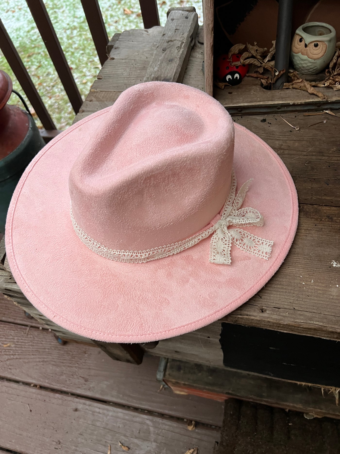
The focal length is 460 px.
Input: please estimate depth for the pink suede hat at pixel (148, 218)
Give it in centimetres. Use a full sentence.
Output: Along the camera's viewing axis, the pink suede hat at pixel (148, 218) is 55.2 cm out.
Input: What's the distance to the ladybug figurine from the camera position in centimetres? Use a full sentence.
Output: The distance between the lens and the ladybug figurine is 77.8 cm.
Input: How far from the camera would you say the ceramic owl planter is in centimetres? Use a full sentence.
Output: From the viewpoint of this photo, the ceramic owl planter is 73.6 cm away.
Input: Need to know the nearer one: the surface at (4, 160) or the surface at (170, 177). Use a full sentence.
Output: Between the surface at (4, 160) and the surface at (170, 177), the one that comes first in depth is the surface at (170, 177).
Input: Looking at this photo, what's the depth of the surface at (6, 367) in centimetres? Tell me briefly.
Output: The surface at (6, 367) sits 99.6 cm from the camera.
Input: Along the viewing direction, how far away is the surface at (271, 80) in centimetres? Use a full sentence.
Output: Measured from the camera, the surface at (271, 80) is 77.6 cm away.
